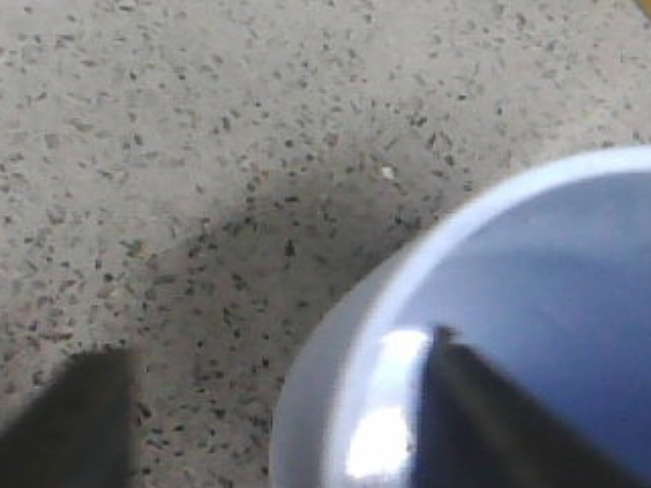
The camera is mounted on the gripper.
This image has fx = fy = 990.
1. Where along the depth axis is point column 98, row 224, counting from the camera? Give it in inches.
8.4 inches.
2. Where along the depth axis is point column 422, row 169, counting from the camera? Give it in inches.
9.1 inches.
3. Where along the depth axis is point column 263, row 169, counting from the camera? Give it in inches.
8.8 inches.
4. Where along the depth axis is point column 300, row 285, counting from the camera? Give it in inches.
8.6 inches.
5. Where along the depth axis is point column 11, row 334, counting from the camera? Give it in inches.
8.0 inches.
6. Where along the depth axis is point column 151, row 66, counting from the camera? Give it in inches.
8.9 inches.
